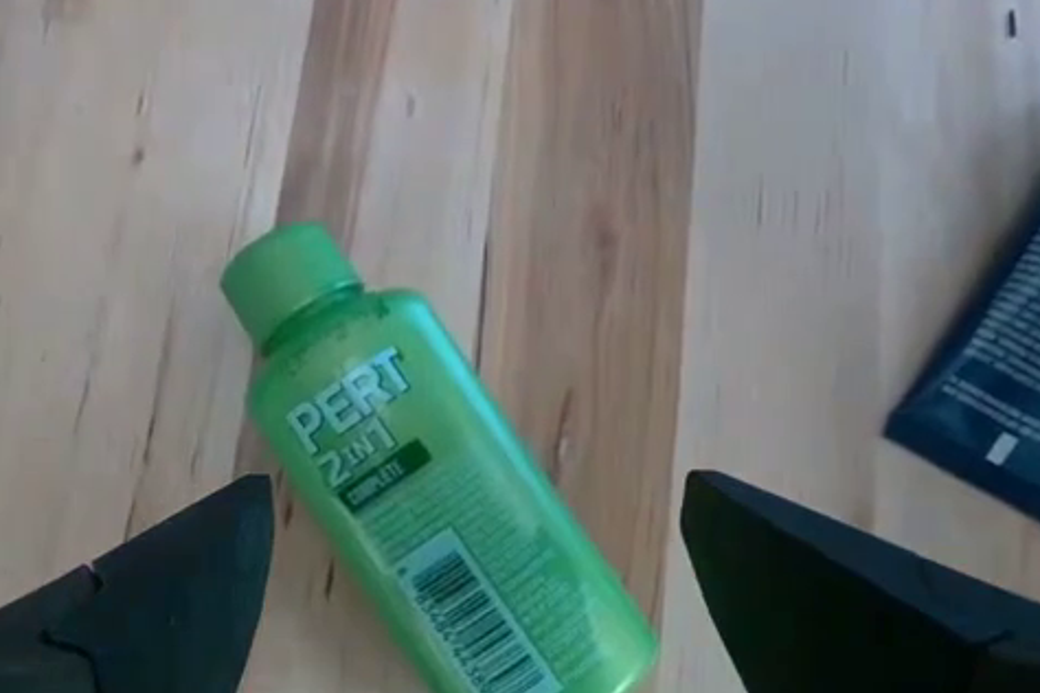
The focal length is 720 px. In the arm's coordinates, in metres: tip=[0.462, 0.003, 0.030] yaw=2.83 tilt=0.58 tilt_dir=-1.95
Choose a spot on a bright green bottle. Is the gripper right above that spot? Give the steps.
Bright green bottle: pixel (422, 527)
Where the gripper would land: (490, 496)
Offset right in the picture ≈ -0.011 m
Offset up in the picture ≈ -0.005 m
Picture right, in the arm's axes = (cos(yaw), sin(yaw)) = (cos(2.83), sin(2.83)) = (-0.952, 0.307)
Picture up, in the arm's axes = (-sin(yaw), cos(yaw)) = (-0.307, -0.952)
Move = offset right · picture right + offset up · picture up = -0.011 · (-0.952, 0.307) + (-0.005) · (-0.307, -0.952) = (0.012, 0.001) m
Target = tip + move = (0.462, 0.003) + (0.012, 0.001) = (0.474, 0.004) m
Length of the move = √(0.012² + 0.001²) = 0.012 m
Lined up (within 0.02 m)? 0.012 < 0.02, so yes
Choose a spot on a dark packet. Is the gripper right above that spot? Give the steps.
Dark packet: pixel (1025, 354)
Where the gripper would land: (490, 496)
Offset right in the picture ≈ 0.110 m
Offset up in the picture ≈ 0.028 m
Picture right, in the arm's axes = (cos(yaw), sin(yaw)) = (cos(2.83), sin(2.83)) = (-0.952, 0.307)
Picture up, in the arm's axes = (-sin(yaw), cos(yaw)) = (-0.307, -0.952)
Move = offset right · picture right + offset up · picture up = 0.110 · (-0.952, 0.307) + 0.028 · (-0.307, -0.952) = (-0.113, 0.007) m
Target = tip + move = (0.462, 0.003) + (-0.113, 0.007) = (0.349, 0.010) m
Length of the move = √((-0.113)² + 0.007²) = 0.113 m
Lined up (within 0.02 m)? 0.113 ≥ 0.02, so no
